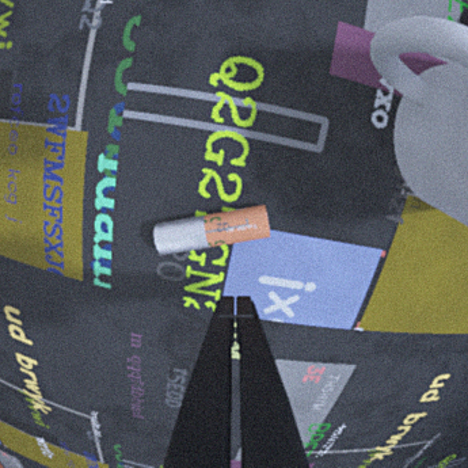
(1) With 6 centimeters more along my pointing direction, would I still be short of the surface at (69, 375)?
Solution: No.
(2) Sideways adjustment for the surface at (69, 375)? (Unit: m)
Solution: Looks like 0.118 meters to the left.
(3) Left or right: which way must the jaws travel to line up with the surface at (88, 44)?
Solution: Left, judging by the image.
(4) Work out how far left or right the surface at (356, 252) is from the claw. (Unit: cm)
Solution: It's 6.0 centimeters to the right.
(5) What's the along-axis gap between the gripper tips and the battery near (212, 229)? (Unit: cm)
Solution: I'd say 1.0 centimeters.
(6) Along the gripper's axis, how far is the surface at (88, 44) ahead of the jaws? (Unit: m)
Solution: 0.021 meters ahead.
